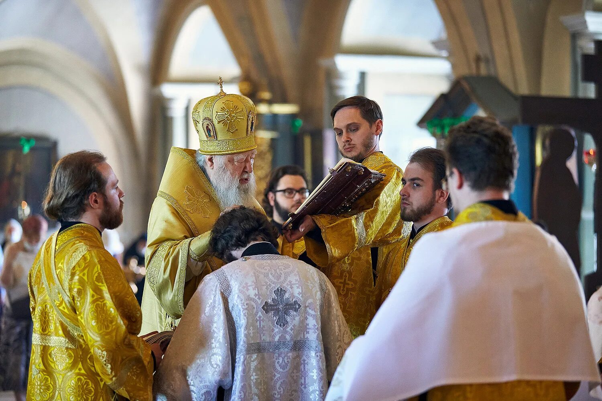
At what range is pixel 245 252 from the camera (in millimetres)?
2812

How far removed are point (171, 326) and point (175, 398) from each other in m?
0.73

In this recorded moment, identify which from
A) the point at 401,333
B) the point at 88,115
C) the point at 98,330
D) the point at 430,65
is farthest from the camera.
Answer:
the point at 88,115

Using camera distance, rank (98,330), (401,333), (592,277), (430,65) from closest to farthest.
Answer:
(401,333) → (98,330) → (592,277) → (430,65)

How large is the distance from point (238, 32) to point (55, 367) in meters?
9.84

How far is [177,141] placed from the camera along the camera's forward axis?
15.1 m

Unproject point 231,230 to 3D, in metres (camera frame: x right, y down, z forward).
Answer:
(-0.27, 0.11, 2.85)

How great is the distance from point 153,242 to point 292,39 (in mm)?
8297

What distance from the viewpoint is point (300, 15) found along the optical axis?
11008 mm

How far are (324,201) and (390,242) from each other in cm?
56

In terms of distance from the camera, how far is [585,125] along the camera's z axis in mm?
5305

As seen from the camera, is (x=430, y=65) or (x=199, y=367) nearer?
(x=199, y=367)

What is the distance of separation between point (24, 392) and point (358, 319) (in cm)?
482

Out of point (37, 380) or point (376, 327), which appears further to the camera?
point (37, 380)

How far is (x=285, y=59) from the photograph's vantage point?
37.1ft

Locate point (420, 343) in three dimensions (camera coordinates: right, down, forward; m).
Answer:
(0.35, 0.42, 2.18)

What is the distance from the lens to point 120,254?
11070 mm

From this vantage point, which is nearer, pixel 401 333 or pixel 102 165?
pixel 401 333

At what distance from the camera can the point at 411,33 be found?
10.6 metres

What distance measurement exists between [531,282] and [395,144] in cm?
981

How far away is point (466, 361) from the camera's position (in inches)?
84.8

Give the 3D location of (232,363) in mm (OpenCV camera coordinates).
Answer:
(-256, 608, 2764)

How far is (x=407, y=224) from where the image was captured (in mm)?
3529
